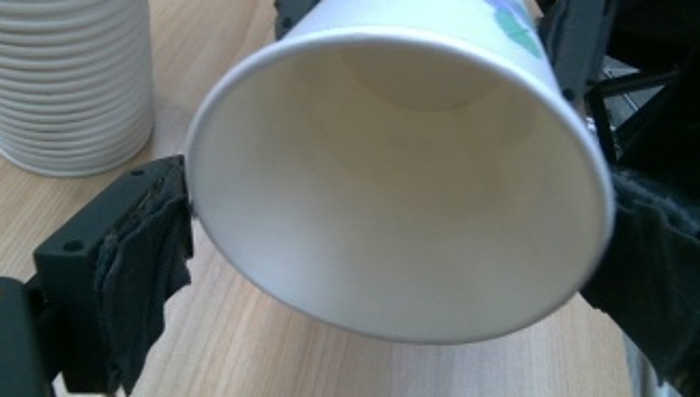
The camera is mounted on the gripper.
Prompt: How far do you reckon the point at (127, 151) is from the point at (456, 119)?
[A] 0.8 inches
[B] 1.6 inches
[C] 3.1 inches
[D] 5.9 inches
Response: D

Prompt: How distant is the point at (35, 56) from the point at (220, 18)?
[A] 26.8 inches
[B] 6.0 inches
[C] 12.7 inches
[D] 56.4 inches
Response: B

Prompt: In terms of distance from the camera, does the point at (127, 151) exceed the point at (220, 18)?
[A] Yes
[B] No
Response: B

